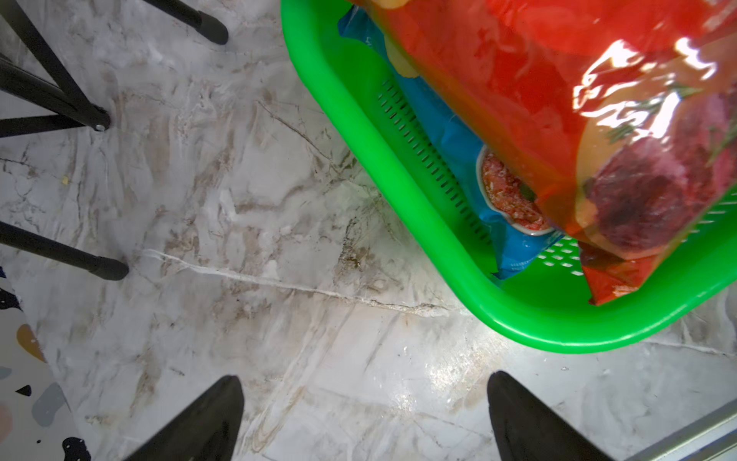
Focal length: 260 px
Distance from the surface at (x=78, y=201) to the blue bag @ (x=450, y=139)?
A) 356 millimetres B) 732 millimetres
A
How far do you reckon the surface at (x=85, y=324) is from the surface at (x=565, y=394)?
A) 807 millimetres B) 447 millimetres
B
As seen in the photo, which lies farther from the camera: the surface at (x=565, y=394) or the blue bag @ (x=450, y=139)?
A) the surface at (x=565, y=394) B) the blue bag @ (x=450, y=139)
A
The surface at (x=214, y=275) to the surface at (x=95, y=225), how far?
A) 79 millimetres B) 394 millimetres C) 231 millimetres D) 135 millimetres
D
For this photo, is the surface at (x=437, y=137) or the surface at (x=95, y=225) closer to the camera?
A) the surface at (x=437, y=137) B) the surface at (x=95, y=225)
A
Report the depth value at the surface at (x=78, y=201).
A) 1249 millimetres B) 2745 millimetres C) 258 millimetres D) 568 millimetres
C
